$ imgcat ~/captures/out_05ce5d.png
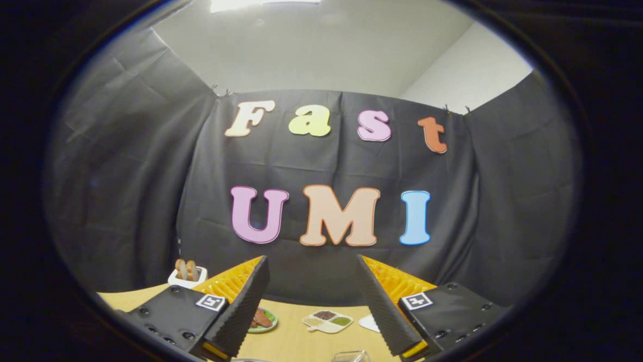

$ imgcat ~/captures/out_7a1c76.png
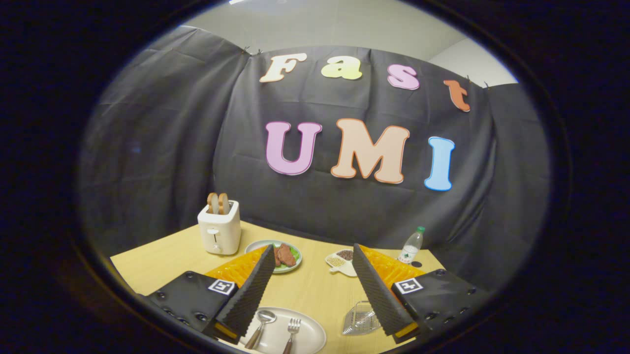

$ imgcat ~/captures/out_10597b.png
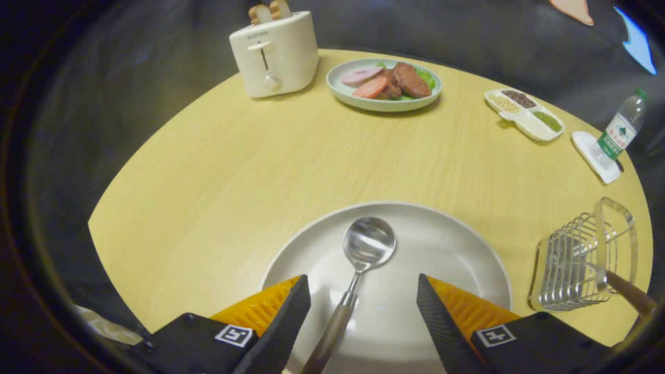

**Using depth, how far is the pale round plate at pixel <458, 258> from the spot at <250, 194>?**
237 millimeters.

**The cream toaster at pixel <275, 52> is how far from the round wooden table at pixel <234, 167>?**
226 millimeters.

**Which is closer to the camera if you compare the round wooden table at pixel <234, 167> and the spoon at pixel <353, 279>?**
The spoon.

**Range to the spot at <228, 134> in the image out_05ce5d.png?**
960 millimeters.

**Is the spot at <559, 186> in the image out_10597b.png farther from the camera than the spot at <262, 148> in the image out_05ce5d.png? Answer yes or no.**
No.

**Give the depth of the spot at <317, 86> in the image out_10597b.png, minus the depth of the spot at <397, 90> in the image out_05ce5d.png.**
-1815 millimeters.

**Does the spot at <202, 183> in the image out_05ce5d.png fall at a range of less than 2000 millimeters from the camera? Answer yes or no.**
Yes.

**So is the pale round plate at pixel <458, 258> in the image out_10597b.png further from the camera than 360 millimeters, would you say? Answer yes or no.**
No.

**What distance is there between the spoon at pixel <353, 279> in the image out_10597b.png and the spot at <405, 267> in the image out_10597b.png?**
47 millimeters.

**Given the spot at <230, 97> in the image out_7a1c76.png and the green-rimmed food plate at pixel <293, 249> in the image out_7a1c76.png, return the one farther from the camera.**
The spot at <230, 97> in the image out_7a1c76.png.

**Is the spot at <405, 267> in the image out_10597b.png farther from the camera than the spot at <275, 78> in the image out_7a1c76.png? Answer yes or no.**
No.

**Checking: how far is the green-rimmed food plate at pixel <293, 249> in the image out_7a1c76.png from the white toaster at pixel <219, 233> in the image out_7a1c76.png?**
280 millimeters.

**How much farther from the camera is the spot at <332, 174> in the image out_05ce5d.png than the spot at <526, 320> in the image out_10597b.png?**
793 millimeters.

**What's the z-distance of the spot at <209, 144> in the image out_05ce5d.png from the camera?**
939 millimeters.

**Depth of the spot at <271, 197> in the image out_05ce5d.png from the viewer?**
809 millimeters.

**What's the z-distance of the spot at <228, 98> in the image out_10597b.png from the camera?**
447 millimeters.

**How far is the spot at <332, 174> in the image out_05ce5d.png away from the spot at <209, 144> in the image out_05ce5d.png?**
790 millimeters.

